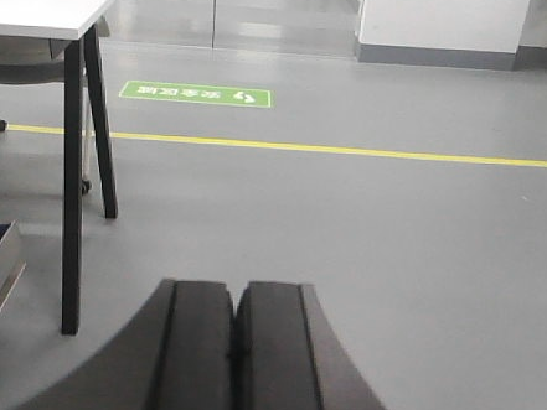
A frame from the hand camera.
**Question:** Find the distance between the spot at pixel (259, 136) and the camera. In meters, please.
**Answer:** Close to 2.756 meters.

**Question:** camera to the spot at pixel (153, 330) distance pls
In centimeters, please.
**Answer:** Roughly 9.8 centimeters.

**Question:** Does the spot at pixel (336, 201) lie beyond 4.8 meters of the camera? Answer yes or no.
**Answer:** no

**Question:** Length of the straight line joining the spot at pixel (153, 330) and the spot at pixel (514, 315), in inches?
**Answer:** Approximately 69.6 inches.

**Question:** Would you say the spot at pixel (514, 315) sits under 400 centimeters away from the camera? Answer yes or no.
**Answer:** yes

